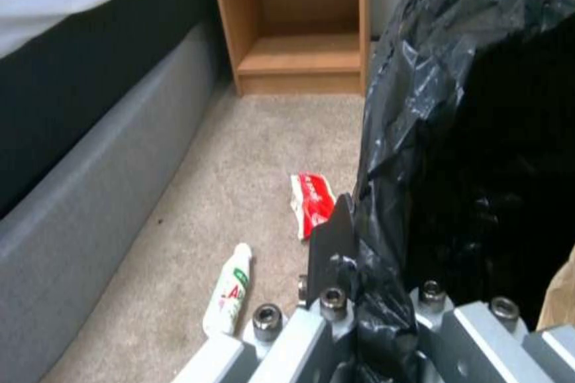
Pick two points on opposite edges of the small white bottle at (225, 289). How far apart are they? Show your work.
True size: about 4.7 cm
Endpoints: (215, 286), (244, 295)
Size in pixels = sqrt((244 - 215)^2 + (295 - 286)^2) = 30 px
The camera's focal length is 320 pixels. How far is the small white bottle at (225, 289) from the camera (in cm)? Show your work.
Distance = focal length * true size / size in pixels = 320 * 4.7 / 30 = 50.1 cm
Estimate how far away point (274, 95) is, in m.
0.962
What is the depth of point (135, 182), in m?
0.635
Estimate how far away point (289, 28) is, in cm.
108.9
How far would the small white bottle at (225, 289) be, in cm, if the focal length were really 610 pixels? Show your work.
Distance = focal length * true size / size in pixels = 610 * 4.7 / 30 = 95.6 cm
